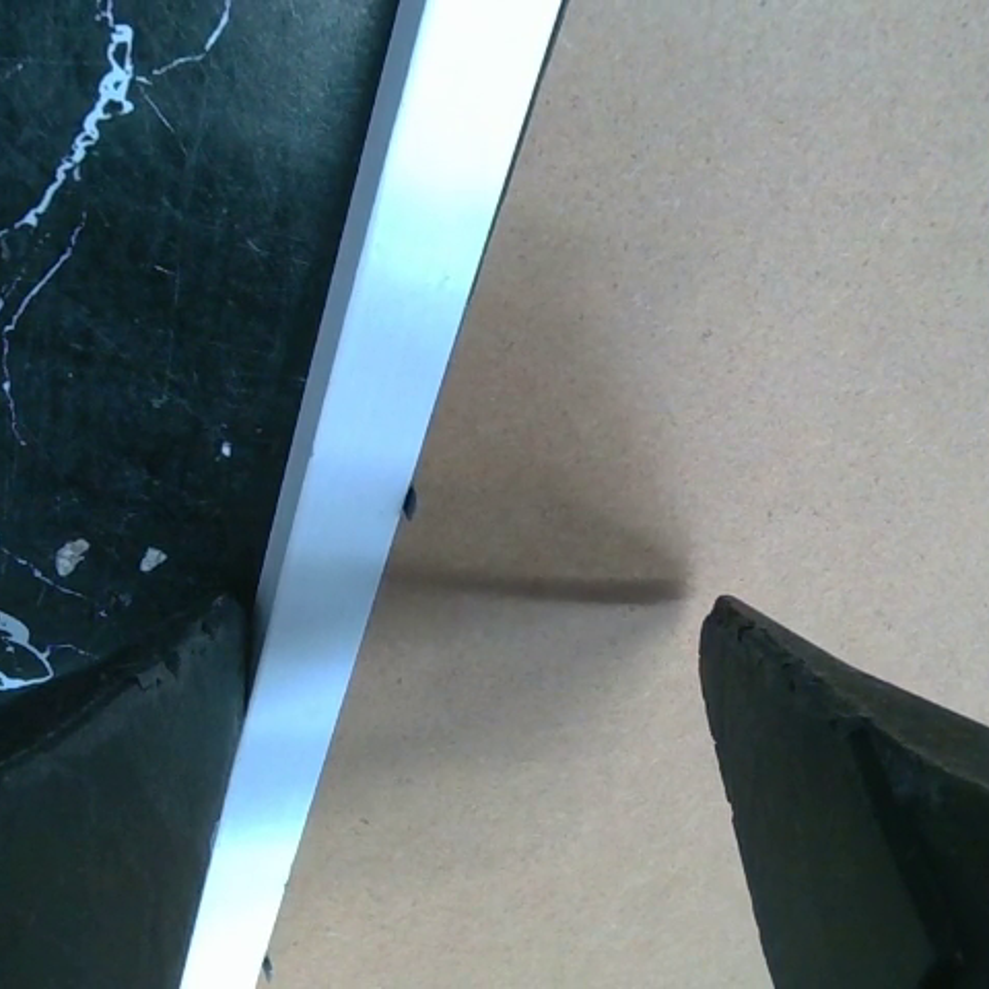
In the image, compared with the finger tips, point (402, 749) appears lower.
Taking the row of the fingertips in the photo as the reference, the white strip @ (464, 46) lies above it.
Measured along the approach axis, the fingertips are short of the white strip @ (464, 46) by 3.1cm.
